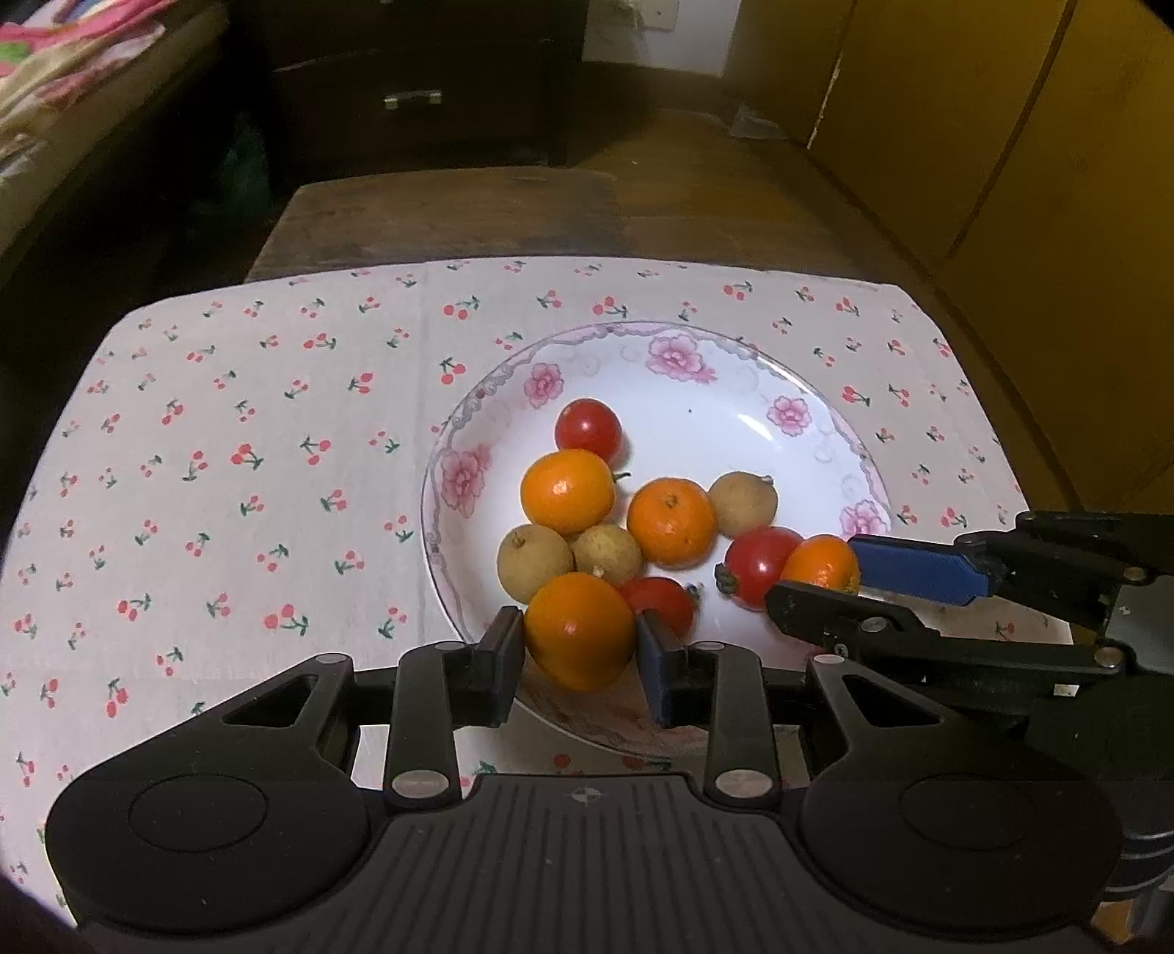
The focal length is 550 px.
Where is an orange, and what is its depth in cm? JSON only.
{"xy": [580, 627], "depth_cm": 14.3}
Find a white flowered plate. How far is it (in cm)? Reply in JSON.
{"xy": [703, 405], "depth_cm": 25.2}
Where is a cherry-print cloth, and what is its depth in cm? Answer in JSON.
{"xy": [218, 521], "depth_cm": 20.6}
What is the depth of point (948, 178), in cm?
57.1
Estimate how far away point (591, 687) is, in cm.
14.7
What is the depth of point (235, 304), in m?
0.274
